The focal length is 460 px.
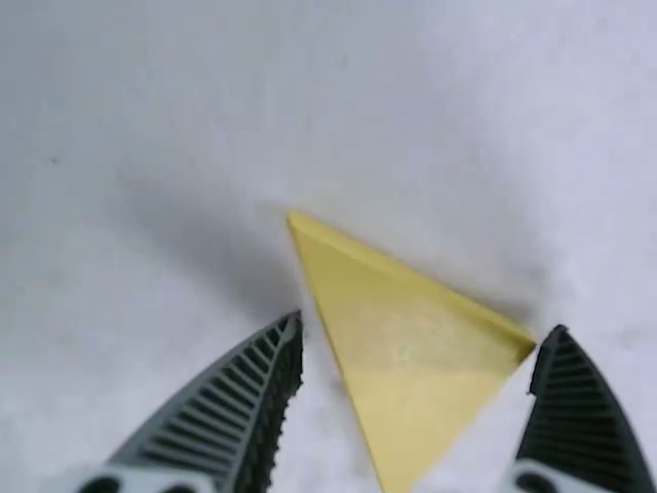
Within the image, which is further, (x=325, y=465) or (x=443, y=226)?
(x=325, y=465)

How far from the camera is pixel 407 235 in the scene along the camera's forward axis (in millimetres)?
111

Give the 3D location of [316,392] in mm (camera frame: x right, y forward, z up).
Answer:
(-3, 131, -41)

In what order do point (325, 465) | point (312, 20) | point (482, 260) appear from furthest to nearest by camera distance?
point (325, 465) → point (482, 260) → point (312, 20)

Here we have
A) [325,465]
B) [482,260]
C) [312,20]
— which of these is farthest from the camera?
[325,465]

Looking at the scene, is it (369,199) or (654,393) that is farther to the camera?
(654,393)

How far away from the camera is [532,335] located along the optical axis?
123 mm

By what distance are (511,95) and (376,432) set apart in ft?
0.307

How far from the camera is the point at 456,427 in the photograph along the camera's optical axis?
0.426 ft

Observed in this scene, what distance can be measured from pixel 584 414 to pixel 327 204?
0.067 m

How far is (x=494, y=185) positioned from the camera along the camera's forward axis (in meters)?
0.106

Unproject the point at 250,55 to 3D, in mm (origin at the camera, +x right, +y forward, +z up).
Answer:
(-16, 95, 39)

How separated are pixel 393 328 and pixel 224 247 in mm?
47

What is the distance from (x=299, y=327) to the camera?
11.7 centimetres

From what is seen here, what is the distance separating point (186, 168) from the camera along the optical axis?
0.104 metres

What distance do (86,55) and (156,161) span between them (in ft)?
0.080

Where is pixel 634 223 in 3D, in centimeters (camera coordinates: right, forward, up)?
(7.3, 11.0, 0.6)

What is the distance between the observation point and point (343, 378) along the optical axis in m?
0.124

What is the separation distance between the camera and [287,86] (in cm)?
9.7

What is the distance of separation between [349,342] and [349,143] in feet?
0.165

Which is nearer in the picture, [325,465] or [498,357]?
[498,357]

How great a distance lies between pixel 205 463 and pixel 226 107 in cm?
7.0

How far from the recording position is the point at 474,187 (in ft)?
0.349
